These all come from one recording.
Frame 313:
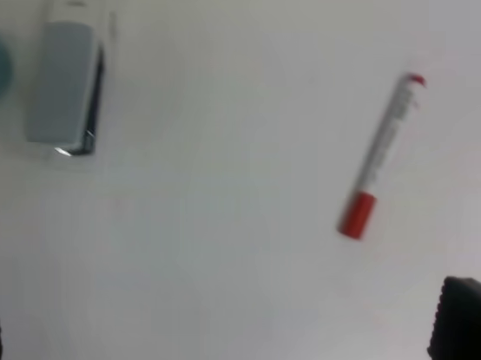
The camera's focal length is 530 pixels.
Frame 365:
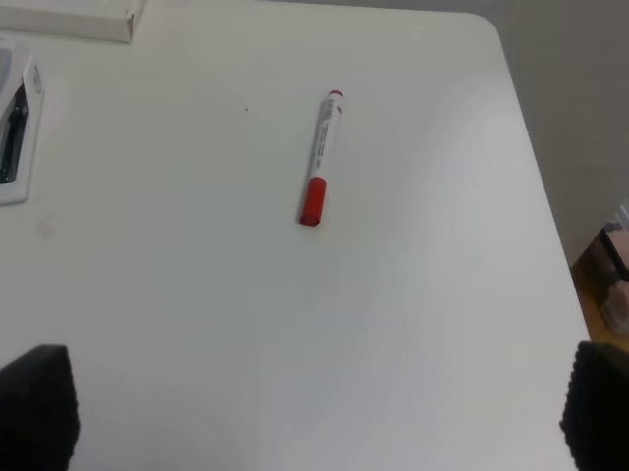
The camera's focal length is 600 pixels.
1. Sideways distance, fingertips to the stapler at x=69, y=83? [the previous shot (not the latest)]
90 millimetres to the left
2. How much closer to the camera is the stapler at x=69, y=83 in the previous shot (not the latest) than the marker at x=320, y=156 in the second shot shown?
139 millimetres
